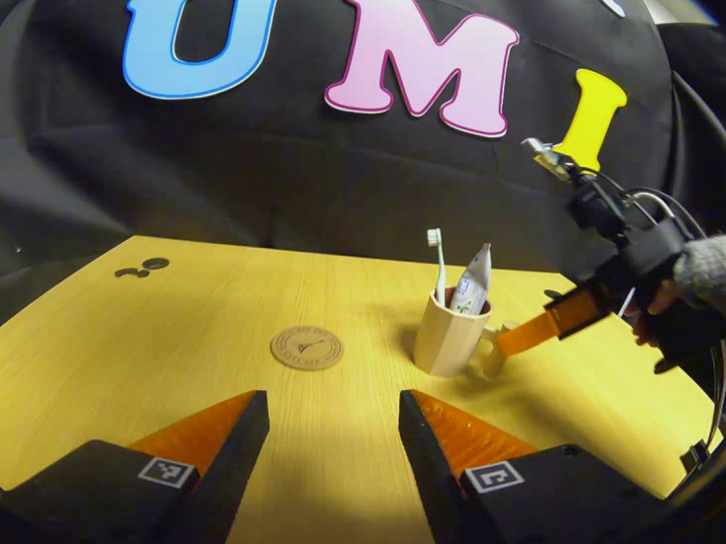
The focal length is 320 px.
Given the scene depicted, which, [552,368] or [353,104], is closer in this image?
[552,368]

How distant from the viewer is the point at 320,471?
0.712 feet

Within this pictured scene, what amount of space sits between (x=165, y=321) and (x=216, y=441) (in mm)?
345

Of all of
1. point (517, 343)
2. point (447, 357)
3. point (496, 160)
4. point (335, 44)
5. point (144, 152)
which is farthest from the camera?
point (496, 160)

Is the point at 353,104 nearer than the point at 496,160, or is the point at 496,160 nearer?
the point at 353,104

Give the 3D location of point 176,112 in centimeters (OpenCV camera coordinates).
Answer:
(-33.2, -32.6, 42.7)

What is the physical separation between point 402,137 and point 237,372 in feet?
1.67

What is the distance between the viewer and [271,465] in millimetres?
213

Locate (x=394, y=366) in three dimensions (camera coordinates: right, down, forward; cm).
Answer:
(4.0, 13.1, 36.8)

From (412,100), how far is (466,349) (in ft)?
1.55

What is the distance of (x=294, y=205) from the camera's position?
0.59 meters

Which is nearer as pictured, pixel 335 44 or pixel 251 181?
pixel 335 44

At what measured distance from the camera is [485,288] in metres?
0.35

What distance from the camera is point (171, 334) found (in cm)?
34.4

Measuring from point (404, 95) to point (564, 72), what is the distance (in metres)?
0.41

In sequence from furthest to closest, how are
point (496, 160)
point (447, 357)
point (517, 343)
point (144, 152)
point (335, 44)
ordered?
point (496, 160) → point (144, 152) → point (335, 44) → point (447, 357) → point (517, 343)

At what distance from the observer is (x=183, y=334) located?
350 millimetres

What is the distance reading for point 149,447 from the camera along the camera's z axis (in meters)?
0.08

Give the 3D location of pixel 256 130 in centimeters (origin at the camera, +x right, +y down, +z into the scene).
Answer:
(-18.6, -28.4, 48.6)

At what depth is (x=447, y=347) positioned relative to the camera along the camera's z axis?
0.34 metres

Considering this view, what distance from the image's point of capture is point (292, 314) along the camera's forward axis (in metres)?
0.45

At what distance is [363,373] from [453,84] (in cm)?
56.8

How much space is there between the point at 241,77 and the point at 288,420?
573mm
